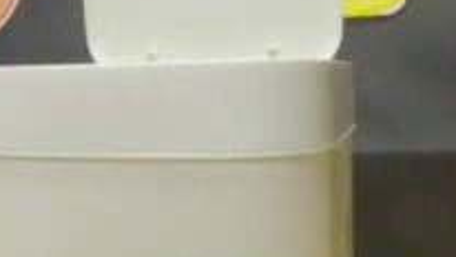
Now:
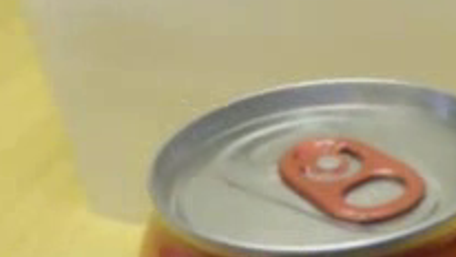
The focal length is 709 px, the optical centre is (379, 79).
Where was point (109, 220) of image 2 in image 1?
out of view
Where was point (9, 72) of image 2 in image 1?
out of view
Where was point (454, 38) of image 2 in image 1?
out of view
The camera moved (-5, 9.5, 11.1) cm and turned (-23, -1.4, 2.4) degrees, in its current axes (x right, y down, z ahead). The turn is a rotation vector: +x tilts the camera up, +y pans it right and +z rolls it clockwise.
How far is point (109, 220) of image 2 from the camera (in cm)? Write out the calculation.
Same point in image 1: out of view, so can't triangulate
Depth ≈ 29.2 cm
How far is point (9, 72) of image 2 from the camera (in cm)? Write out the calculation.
Same point in image 1: out of view, so can't triangulate
Depth ≈ 49.3 cm
